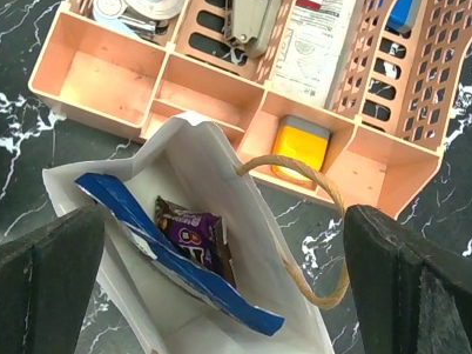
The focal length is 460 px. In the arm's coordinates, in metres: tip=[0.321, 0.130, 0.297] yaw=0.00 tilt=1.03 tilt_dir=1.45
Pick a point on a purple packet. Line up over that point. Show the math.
Purple packet: pixel (188, 227)
Spot straight below the gripper: (174, 220)
Gap right in the image ≈ 0.009 m
Gap up in the image ≈ -0.006 m
Image right, in the arm's axes = (cos(yaw), sin(yaw)) = (cos(0.00), sin(0.00)) = (1.000, 0.000)
Image up, in the arm's axes = (-sin(yaw), cos(yaw)) = (0.000, 1.000)
Move = gap right × image right + gap up × image up = 0.009 × (1.000, 0.000) + (-0.006) × (0.000, 1.000) = (0.009, -0.006) m
Target = tip + move = (0.321, 0.130) + (0.009, -0.006) = (0.330, 0.124) m
Distance to move = √(0.009² + (-0.006)²) = 0.011 m
Already lined up (within 0.02 m)? 0.011 < 0.02, so yes
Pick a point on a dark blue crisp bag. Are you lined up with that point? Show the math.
Dark blue crisp bag: pixel (173, 256)
Spot straight below the gripper: (174, 220)
Gap right in the image ≈ -0.009 m
Gap up in the image ≈ -0.021 m
Image right, in the arm's axes = (cos(yaw), sin(yaw)) = (cos(0.00), sin(0.00)) = (1.000, 0.000)
Image up, in the arm's axes = (-sin(yaw), cos(yaw)) = (0.000, 1.000)
Move = gap right × image right + gap up × image up = -0.009 × (1.000, 0.000) + (-0.021) × (0.000, 1.000) = (-0.009, -0.021) m
Target = tip + move = (0.321, 0.130) + (-0.009, -0.021) = (0.312, 0.109) m
Distance to move = √((-0.009)² + (-0.021)²) = 0.023 m
Lined up (within 0.02 m)? 0.023 ≥ 0.02, so no
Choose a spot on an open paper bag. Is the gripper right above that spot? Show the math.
Open paper bag: pixel (226, 345)
Spot straight below the gripper: (174, 220)
Gap right in the image ≈ 0.028 m
Gap up in the image ≈ -0.078 m
Image right, in the arm's axes = (cos(yaw), sin(yaw)) = (cos(0.00), sin(0.00)) = (1.000, 0.000)
Image up, in the arm's axes = (-sin(yaw), cos(yaw)) = (0.000, 1.000)
Move = gap right × image right + gap up × image up = 0.028 × (1.000, 0.000) + (-0.078) × (0.000, 1.000) = (0.028, -0.078) m
Target = tip + move = (0.321, 0.130) + (0.028, -0.078) = (0.349, 0.052) m
Distance to move = √(0.028² + (-0.078)²) = 0.083 m
Lined up (within 0.02 m)? 0.083 ≥ 0.02, so no
